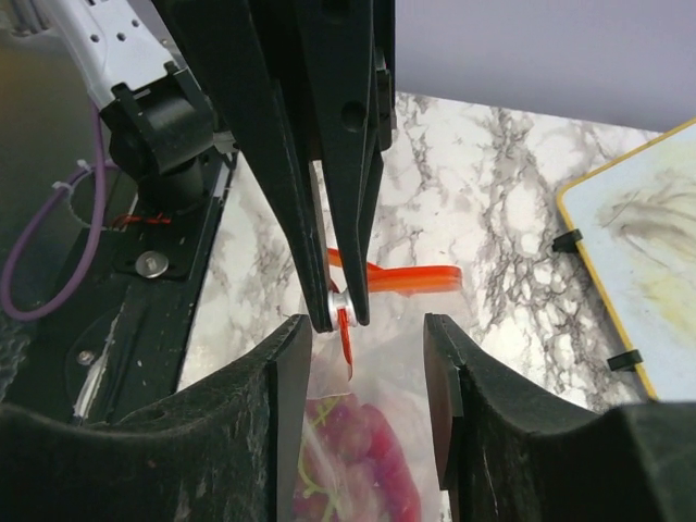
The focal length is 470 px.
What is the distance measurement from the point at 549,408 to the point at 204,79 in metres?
0.124

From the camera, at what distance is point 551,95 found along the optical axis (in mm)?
695

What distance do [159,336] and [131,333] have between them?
0.079 ft

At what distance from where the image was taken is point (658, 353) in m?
0.421

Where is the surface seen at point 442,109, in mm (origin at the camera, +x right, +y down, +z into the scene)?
(133, -213, 653)

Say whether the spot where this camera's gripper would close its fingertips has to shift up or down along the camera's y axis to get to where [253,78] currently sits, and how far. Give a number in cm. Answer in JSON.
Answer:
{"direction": "up", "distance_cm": 7.2}

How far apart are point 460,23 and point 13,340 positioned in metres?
0.612

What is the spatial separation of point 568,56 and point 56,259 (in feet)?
2.222

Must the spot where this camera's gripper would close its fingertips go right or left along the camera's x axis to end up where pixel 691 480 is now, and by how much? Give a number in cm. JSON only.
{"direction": "right", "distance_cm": 1.6}

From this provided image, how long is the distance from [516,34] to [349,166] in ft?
1.942

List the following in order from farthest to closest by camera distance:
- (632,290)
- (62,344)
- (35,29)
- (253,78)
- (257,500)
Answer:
1. (35,29)
2. (632,290)
3. (62,344)
4. (253,78)
5. (257,500)

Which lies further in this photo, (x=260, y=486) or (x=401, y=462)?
(x=401, y=462)

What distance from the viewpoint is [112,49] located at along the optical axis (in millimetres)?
379

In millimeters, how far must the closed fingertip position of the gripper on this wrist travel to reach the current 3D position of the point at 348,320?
35

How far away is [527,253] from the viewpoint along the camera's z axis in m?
0.526

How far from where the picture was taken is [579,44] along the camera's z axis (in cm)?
62.8

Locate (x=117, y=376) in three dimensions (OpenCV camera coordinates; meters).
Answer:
(-0.193, 0.098, 0.413)

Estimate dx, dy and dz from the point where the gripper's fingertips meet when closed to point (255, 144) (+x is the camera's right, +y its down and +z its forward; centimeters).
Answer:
(-3.6, -5.6, 0.2)

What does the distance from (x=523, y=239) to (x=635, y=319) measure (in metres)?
0.148

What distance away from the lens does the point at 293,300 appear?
0.466 metres

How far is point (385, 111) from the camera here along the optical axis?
0.185 metres

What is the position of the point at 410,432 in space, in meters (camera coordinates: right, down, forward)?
(0.055, 0.149, 0.404)

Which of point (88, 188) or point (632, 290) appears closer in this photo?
point (632, 290)

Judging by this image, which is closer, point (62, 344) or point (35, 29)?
point (62, 344)

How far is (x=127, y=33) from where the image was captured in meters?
0.386

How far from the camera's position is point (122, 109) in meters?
0.383

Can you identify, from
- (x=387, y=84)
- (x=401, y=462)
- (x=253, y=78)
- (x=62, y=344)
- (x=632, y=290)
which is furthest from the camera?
(x=632, y=290)
